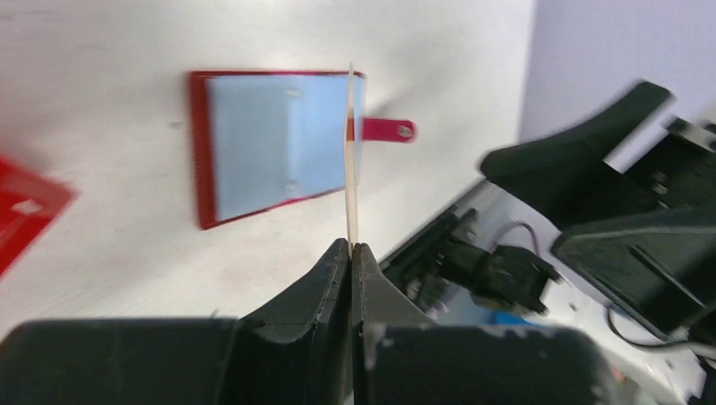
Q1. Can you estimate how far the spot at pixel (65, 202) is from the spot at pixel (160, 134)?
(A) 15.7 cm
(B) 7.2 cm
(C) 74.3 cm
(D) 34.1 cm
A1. (B)

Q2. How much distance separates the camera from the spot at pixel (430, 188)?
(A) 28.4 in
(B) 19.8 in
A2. (B)

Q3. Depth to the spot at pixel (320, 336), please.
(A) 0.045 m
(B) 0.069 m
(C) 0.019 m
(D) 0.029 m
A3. (B)

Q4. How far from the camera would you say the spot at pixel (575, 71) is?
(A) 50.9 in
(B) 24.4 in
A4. (B)

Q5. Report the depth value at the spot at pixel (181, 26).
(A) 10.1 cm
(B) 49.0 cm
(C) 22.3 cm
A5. (C)

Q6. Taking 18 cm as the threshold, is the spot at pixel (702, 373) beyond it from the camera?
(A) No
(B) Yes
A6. (B)

